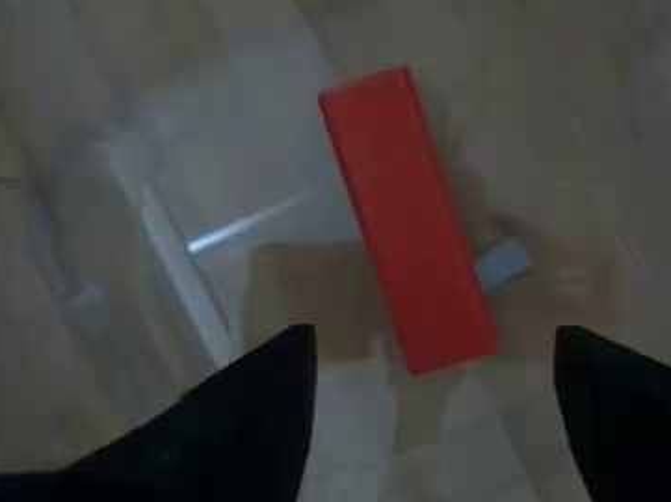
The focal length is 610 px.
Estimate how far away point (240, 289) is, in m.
0.17
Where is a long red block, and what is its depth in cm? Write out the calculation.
Location: (411, 231)
Opposite edges: (361, 81), (457, 363)
Size in the image = √((457 - 361)² + (363 - 81)²) = 298 px
Physical size ≈ 7.3 cm
Depth = focal length · physical size / size in the image = 610 · 7.3 / 298 = 14.9 cm
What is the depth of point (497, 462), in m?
0.17
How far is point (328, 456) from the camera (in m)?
0.17
